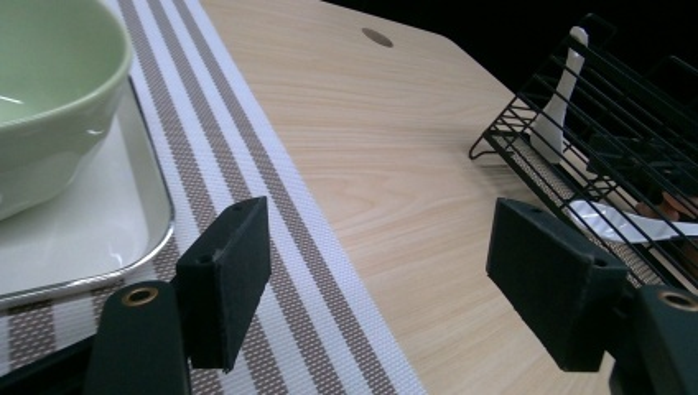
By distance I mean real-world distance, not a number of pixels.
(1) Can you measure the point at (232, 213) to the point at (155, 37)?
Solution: 25.0 centimetres
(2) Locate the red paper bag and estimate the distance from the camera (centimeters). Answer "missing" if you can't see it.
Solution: missing
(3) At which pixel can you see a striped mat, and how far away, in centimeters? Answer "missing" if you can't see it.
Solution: (288, 239), 19.1 centimetres
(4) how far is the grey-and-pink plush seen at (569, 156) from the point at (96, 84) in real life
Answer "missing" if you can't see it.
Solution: missing
